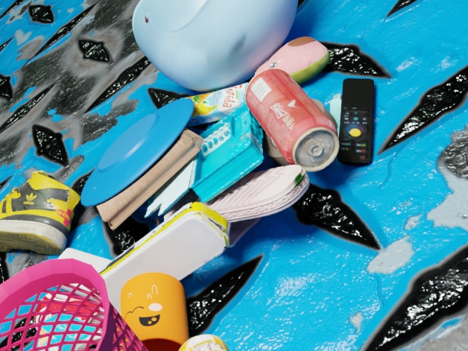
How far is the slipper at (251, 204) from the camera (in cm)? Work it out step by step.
Edges: (226, 219), (302, 168)
Actual size across the view ~ 11.2 cm
Size in pixels = sqrt((302 - 226)**2 + (219 - 168)**2) = 92 px
Focal length ~ 680 px
Distance = focal length * actual size / size in pixels = 680 * 11.2 / 92 = 82.8 cm
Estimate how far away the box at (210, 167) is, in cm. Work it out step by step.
Edges: (145, 214), (261, 128)
Actual size across the view ~ 19.1 cm
Size in pixels = sqrt((261 - 145)**2 + (214 - 128)**2) = 144 px
Distance = focal length * actual size / size in pixels = 680 * 19.1 / 144 = 90.2 cm
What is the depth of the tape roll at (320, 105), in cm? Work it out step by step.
Edges: (269, 156), (329, 111)
Actual size across the view ~ 9.7 cm
Size in pixels = sqrt((329 - 269)**2 + (156 - 111)**2) = 75 px
Distance = focal length * actual size / size in pixels = 680 * 9.7 / 75 = 87.9 cm
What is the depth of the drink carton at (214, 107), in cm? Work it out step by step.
Edges: (188, 124), (247, 82)
Actual size across the view ~ 10.9 cm
Size in pixels = sqrt((247 - 188)**2 + (124 - 82)**2) = 72 px
Distance = focal length * actual size / size in pixels = 680 * 10.9 / 72 = 102.9 cm
